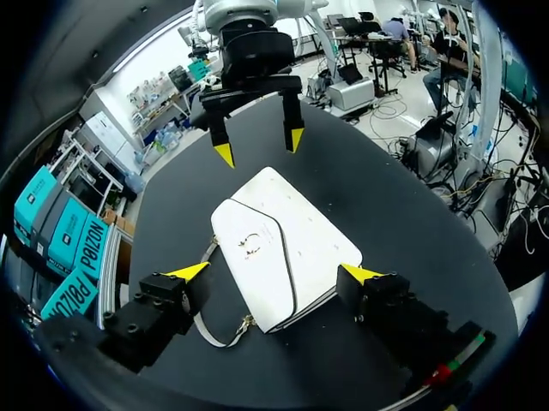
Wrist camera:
Which is farther from the spot the photo was taken from, point (x=394, y=87) or the bag at (x=284, y=248)? point (x=394, y=87)
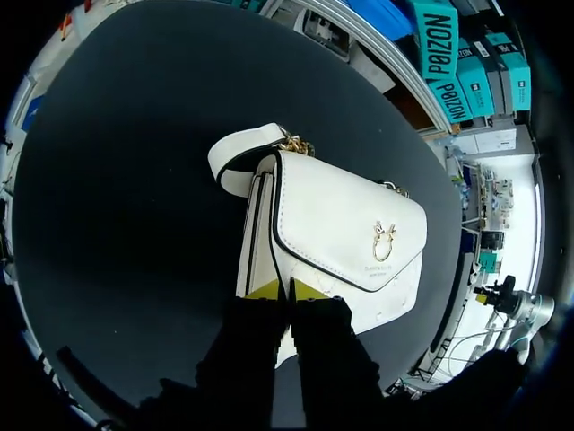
Which is farther from the spot the photo was taken from, the gold clasp at (x=384, y=241) or the strap at (x=222, y=154)? the gold clasp
